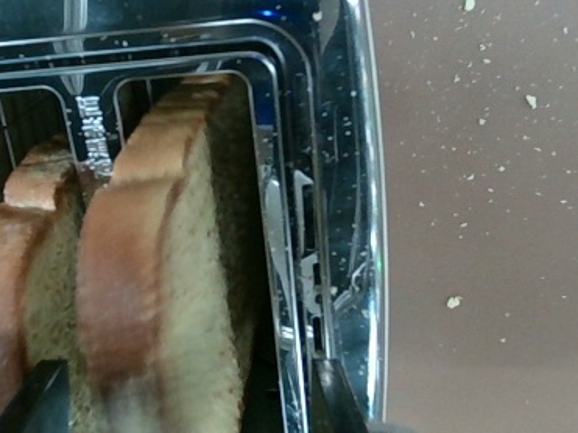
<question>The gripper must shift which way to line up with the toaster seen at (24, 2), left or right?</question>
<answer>left</answer>
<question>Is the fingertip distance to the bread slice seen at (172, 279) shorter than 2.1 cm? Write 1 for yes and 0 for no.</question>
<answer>0</answer>
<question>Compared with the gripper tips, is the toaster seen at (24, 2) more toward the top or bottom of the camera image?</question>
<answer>top</answer>
